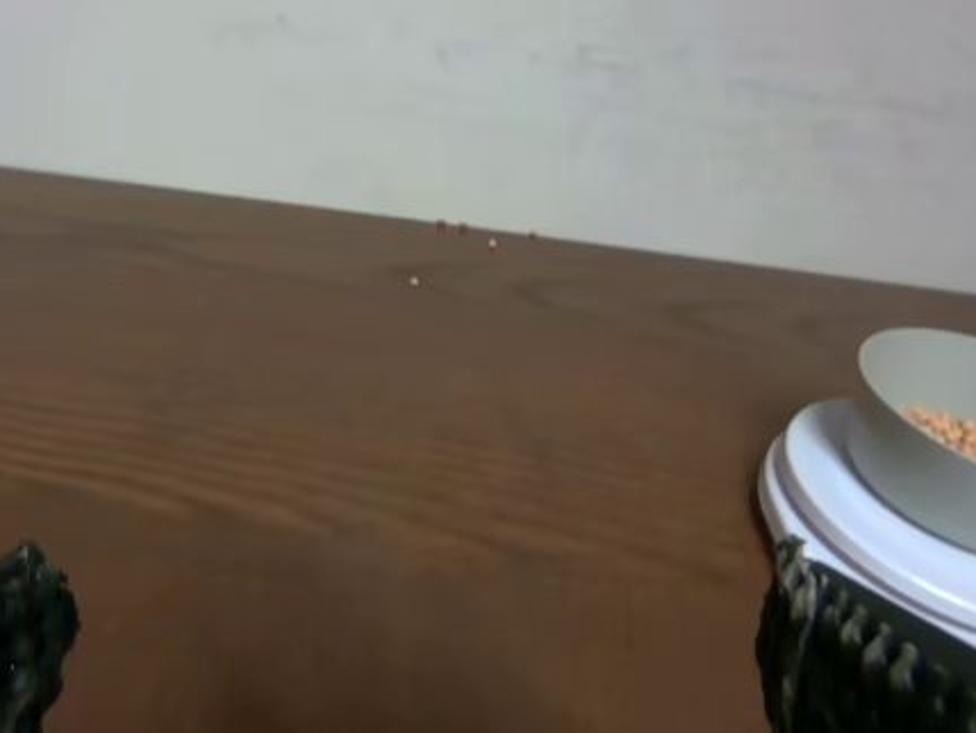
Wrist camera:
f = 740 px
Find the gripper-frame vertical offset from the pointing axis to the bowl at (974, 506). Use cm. 10.6 centimetres down
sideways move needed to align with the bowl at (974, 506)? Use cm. 20.9 centimetres to the right
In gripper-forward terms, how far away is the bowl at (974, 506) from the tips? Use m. approx. 0.149 metres
